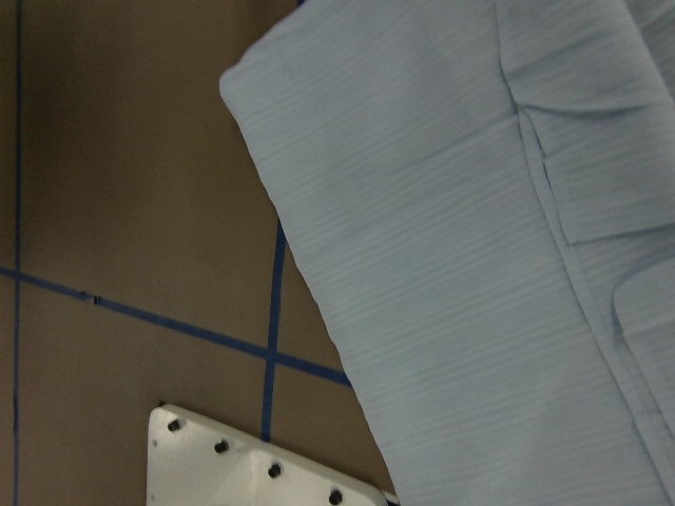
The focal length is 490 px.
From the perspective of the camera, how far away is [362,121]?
379mm

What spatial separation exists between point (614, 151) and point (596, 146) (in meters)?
0.011

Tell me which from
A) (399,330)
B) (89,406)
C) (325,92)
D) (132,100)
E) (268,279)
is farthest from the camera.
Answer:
(89,406)

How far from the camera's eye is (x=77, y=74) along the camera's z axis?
548mm

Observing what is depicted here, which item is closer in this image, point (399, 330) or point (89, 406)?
point (399, 330)

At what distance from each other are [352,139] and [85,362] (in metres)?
0.397

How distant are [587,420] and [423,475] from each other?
0.400 feet

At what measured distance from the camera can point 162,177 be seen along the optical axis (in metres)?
0.486

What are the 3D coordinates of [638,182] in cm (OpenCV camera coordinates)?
(18.3, -4.2, 29.7)

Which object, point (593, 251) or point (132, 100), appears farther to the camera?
point (132, 100)

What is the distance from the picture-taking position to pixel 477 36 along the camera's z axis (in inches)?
13.24

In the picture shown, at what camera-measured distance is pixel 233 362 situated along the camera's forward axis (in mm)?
448

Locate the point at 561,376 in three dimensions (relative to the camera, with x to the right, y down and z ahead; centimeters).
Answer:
(14.6, 8.2, 32.0)

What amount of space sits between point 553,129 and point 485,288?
11.4 cm

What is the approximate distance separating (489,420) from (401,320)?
0.301ft

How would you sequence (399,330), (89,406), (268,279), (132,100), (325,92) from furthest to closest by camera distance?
(89,406), (132,100), (268,279), (325,92), (399,330)

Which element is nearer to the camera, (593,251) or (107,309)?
(593,251)

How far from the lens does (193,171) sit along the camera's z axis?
46.7 cm

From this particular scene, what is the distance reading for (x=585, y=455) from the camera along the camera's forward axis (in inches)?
12.37

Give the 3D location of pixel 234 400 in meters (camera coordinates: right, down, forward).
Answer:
(-0.095, 0.136, 0.447)

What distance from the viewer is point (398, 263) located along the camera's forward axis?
1.206 feet

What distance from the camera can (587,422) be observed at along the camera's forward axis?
31.4 cm
